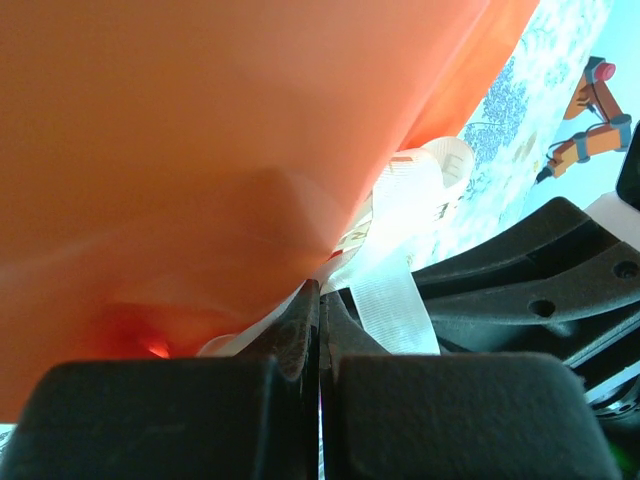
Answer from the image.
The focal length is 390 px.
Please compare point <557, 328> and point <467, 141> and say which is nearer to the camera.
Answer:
point <557, 328>
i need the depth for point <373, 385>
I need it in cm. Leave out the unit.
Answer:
3.2
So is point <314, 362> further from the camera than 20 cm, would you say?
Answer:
no
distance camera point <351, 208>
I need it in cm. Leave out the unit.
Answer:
15.4
